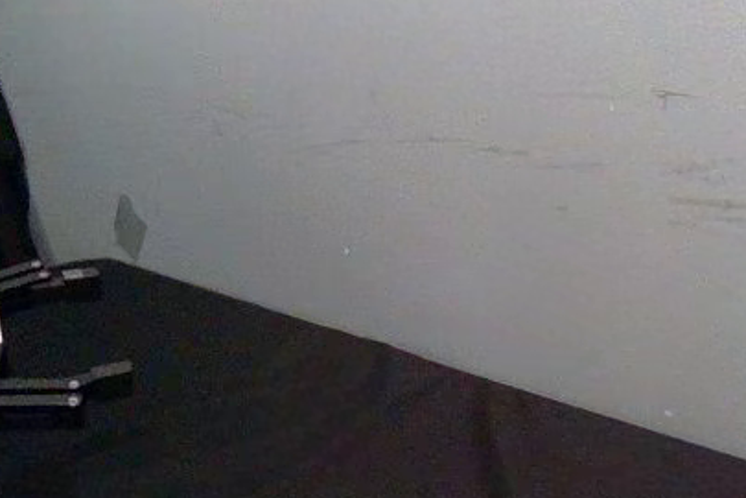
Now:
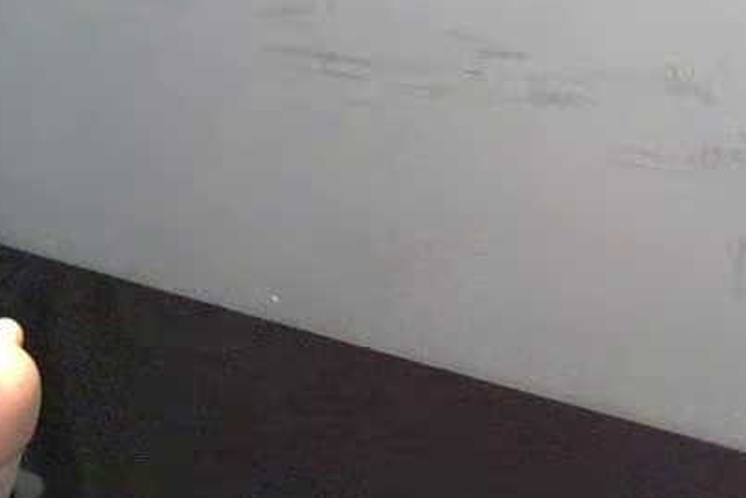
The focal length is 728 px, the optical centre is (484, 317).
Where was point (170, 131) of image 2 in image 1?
[581, 272]
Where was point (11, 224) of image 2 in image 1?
[448, 346]
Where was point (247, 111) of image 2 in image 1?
[650, 254]
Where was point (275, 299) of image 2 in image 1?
[669, 414]
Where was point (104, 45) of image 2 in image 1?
[529, 206]
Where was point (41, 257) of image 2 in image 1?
[471, 374]
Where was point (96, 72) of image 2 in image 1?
[522, 228]
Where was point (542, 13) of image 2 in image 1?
out of view
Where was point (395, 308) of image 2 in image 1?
out of view
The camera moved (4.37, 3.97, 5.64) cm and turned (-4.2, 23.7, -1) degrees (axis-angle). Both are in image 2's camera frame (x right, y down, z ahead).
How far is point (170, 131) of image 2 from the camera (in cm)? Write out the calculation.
Same point in image 1: (581, 272)
Lens distortion: small
Corrected for the turn = (581, 272) rotated by (4.2, -23.7, 1) degrees = (275, 214)
Disparity in x = 275 - 170 = 105 px
Pixels from centre = 275 - 484 = -209 px
Depth = (focal length * move right - pixels from centre * move ahead) / disparity = (728 * 4.37 - (-209) * 5.64) / 105 = (3181.36 - (-1178.76)) / 105 = 4360.12 / 105 = 41.5 cm
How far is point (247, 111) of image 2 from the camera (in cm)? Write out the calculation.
Same point in image 1: (650, 254)
Lens distortion: small
Corrected for the turn = (650, 254) rotated by (4.2, -23.7, 1) degrees = (346, 200)
Disparity in x = 346 - 247 = 99 px
Pixels from centre = 346 - 484 = -138 px
Depth = (focal length * move right - pixels from centre * move ahead) / disparity = (728 * 4.37 - (-138) * 5.64) / 99 = (3181.36 - (-778.32)) / 99 = 3959.68 / 99 = 40.0 cm
